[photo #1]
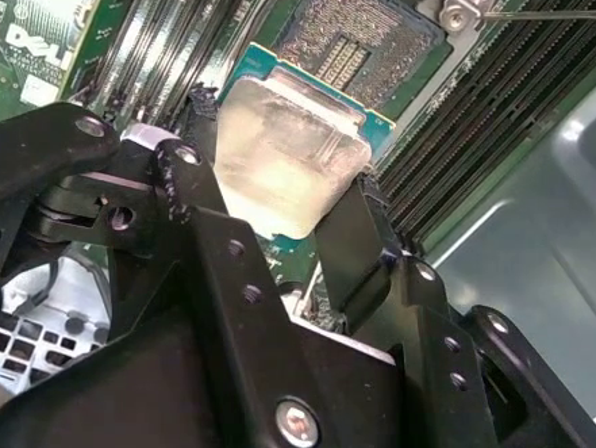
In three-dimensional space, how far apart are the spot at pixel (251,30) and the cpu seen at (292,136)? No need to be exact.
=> 7 cm
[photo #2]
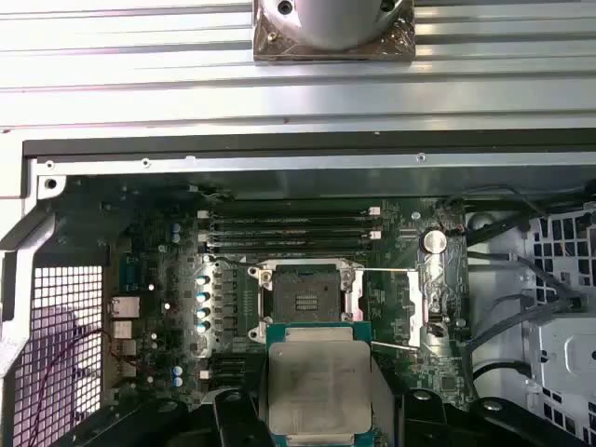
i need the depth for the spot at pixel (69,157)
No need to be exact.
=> 19 cm
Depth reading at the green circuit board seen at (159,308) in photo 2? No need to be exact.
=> 33 cm
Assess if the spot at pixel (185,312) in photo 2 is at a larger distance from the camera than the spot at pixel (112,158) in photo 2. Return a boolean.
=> true
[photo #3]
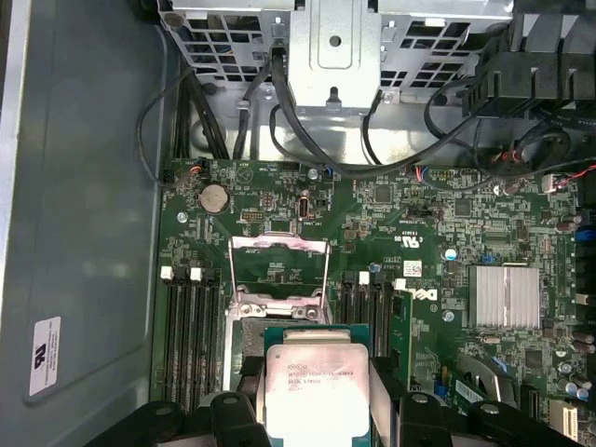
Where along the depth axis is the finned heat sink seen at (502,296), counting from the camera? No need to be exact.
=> 25 cm
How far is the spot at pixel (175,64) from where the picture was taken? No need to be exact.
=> 28 cm
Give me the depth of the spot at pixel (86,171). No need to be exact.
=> 18 cm
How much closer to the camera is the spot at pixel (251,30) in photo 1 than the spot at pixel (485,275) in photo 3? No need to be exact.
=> 7 cm
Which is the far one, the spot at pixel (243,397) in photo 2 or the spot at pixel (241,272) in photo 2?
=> the spot at pixel (241,272) in photo 2
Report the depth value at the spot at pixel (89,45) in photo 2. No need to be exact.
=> 38 cm
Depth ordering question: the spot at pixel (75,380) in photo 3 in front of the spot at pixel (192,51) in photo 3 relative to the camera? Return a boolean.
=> true
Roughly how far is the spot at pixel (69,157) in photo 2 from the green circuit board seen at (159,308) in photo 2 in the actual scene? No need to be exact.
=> 18 cm
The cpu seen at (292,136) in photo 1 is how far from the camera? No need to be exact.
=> 14 cm
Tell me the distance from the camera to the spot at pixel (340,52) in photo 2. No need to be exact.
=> 36 cm
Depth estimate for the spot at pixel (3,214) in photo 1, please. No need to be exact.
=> 8 cm
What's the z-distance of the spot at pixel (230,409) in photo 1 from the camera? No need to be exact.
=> 6 cm
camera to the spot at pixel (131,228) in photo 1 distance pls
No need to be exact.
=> 10 cm
